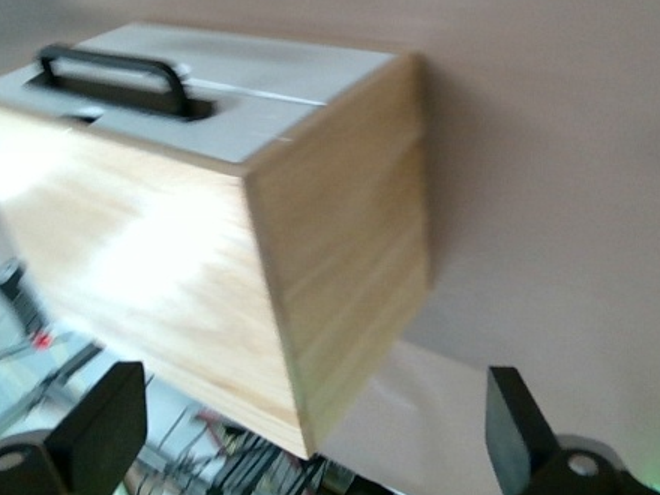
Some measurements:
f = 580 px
the handle at (173, 102) target offset from the jaw tips (inches) = 4.5 left / 3.0 up / 9.5 forward
